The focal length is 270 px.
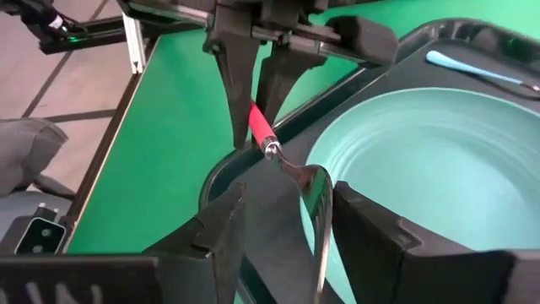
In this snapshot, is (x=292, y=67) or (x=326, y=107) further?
(x=326, y=107)

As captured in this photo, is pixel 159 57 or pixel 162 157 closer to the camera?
pixel 162 157

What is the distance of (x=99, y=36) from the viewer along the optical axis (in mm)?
598

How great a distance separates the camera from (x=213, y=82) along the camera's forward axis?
1.535 feet

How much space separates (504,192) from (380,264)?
29.4cm

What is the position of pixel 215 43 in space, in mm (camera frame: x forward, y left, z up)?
(176, 34, 68)

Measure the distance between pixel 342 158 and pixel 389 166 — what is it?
54 millimetres

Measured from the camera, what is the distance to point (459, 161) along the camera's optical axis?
0.985ft

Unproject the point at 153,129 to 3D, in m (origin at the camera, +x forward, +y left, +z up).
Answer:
(0.428, 0.178, 0.032)

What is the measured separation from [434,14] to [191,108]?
0.436 m

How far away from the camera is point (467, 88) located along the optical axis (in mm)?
357

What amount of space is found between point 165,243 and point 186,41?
0.572 metres

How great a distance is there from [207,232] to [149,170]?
348 mm

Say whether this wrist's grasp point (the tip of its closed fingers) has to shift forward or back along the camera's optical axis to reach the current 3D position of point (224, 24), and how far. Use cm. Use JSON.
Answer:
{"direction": "forward", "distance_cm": 6.1}

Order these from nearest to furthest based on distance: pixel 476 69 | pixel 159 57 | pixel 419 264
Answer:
pixel 419 264
pixel 476 69
pixel 159 57

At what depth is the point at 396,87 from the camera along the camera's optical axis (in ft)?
1.256

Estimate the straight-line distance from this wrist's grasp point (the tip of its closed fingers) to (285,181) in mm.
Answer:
220

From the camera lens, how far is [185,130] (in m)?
0.413

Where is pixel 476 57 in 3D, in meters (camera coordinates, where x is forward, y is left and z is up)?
(0.386, -0.295, 0.131)

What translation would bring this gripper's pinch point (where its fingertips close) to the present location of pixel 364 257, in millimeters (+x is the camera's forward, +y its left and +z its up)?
(-33, -16, -11)

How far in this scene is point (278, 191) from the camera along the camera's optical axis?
0.323m

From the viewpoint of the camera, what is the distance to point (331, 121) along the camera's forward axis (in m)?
0.369

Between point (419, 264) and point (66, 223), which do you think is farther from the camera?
point (66, 223)

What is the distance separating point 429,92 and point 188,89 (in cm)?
35.9

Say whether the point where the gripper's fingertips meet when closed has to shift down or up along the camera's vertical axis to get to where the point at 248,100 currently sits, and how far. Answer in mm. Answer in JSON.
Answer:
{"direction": "up", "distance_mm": 54}

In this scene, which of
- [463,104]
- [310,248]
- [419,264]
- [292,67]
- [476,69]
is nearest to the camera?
[419,264]

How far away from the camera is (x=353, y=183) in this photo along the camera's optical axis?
30.9 cm
